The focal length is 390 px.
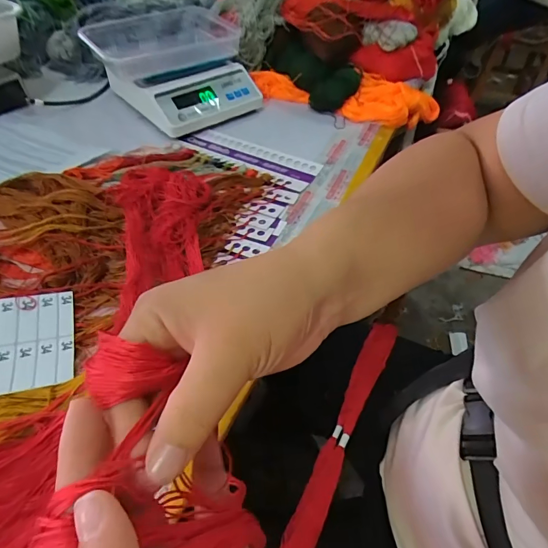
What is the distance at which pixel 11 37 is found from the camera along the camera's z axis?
2.230 feet

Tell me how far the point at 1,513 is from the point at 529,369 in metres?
0.359

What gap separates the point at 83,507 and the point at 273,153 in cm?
57.1

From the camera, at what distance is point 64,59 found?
81.2 cm

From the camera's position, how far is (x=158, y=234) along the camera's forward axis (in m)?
0.441

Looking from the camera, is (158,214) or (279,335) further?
(158,214)

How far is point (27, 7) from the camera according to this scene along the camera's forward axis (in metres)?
0.814

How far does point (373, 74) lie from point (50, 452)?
2.434 ft

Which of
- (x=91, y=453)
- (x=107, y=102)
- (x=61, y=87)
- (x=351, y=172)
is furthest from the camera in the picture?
(x=61, y=87)

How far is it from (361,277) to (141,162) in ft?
1.449

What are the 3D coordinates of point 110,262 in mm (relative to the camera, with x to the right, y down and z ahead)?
(-180, -13, 428)

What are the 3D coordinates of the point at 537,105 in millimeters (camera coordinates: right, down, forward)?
(176, -112, 270)

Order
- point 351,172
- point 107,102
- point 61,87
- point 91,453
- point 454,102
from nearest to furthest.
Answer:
point 91,453 → point 351,172 → point 107,102 → point 61,87 → point 454,102

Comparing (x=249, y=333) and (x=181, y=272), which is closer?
(x=249, y=333)

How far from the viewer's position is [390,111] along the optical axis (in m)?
0.680

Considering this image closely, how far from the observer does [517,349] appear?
0.856 ft

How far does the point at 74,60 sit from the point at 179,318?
862mm

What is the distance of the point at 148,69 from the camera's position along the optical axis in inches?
24.37

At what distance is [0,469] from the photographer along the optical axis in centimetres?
27.1

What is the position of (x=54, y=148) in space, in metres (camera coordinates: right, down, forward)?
(-0.348, -0.197, 0.620)

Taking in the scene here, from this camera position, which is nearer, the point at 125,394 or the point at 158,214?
the point at 125,394

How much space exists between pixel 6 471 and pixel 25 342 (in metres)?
0.115

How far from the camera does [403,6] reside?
0.707 meters
